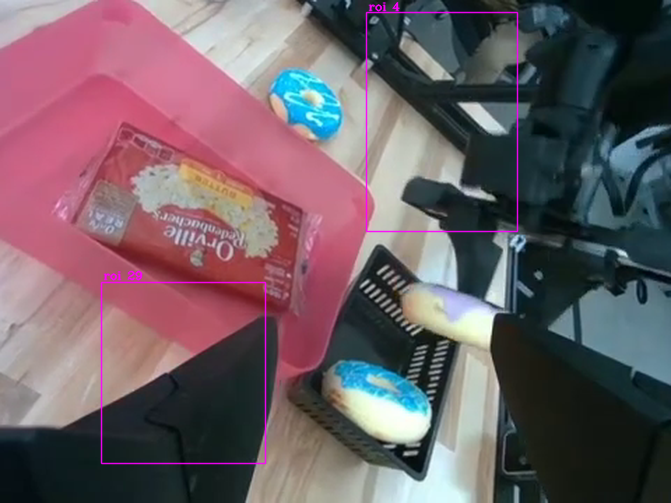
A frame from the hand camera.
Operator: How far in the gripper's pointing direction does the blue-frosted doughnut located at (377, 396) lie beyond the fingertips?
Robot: Still 6.3in.
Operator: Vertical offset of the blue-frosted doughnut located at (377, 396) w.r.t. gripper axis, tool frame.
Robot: Looks like 5.5in down.
